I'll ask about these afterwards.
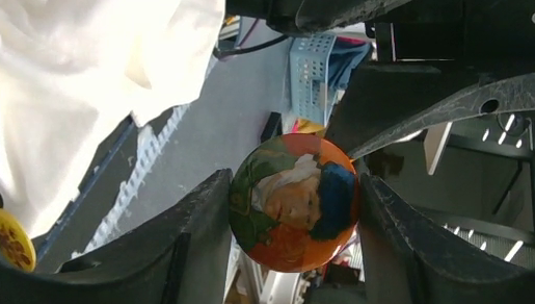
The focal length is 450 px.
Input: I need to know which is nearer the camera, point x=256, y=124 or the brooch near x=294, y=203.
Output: The brooch near x=294, y=203.
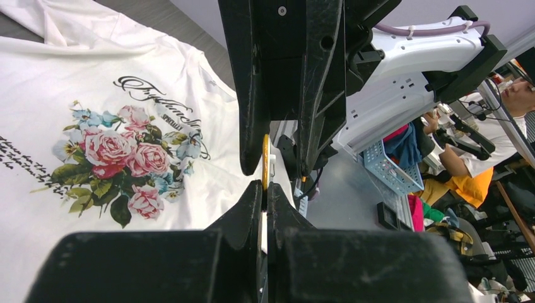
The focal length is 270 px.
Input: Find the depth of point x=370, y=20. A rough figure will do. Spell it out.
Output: Eleven inches.
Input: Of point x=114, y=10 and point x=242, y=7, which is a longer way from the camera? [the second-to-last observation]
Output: Point x=242, y=7.
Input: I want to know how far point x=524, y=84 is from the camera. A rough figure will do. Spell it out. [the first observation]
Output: Seven inches.
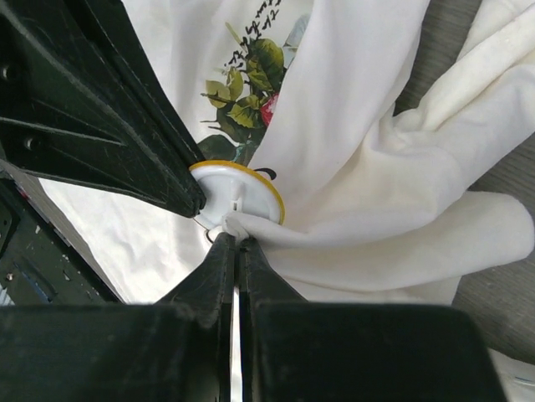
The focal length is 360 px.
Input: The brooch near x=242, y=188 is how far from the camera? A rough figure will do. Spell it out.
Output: Five inches.
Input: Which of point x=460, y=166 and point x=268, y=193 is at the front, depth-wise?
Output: Point x=268, y=193.
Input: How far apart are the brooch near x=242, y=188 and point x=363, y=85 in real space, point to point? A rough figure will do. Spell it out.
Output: Four inches.
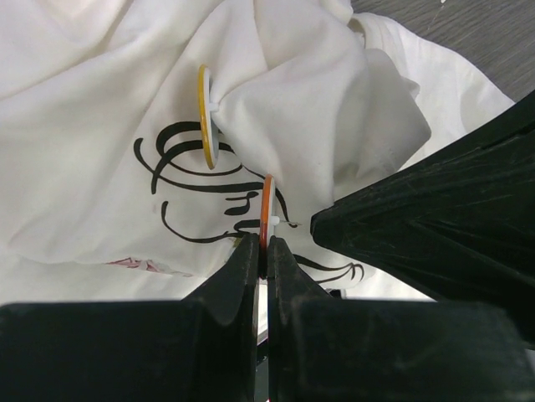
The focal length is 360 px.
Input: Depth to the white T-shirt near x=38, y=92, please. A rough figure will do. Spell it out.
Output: Five inches.
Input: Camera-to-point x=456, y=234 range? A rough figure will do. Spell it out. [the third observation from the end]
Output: Fifty inches.
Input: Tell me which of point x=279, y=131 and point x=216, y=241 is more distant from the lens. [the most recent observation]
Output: Point x=216, y=241.
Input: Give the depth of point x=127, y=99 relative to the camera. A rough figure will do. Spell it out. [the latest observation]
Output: Six inches.
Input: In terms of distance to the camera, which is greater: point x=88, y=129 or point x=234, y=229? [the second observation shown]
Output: Point x=88, y=129.
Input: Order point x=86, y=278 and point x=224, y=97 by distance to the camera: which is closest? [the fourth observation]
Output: Point x=224, y=97.
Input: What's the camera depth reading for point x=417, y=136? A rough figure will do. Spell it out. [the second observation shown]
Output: Thirty-nine inches.
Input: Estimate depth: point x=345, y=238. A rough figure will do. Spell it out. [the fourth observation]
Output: Five inches.
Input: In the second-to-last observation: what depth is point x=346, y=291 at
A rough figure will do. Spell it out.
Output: Seven inches.
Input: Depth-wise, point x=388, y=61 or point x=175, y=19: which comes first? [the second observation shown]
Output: Point x=388, y=61.
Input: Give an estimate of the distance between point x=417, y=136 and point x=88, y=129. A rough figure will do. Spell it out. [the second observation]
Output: Forty inches.
